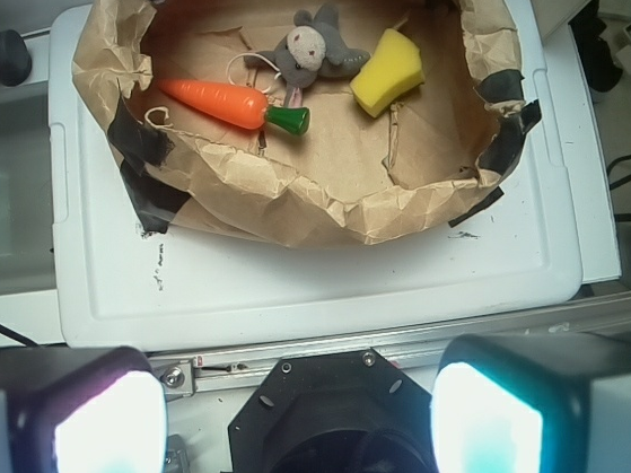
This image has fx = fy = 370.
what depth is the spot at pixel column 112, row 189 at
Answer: 29.8cm
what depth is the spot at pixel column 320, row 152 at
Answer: 30.6cm
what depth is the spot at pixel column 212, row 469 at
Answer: 29.2cm
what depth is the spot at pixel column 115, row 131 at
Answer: 19.0cm
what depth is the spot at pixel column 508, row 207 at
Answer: 31.9cm
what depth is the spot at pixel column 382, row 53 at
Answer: 28.1cm
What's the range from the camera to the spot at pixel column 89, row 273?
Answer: 29.1cm
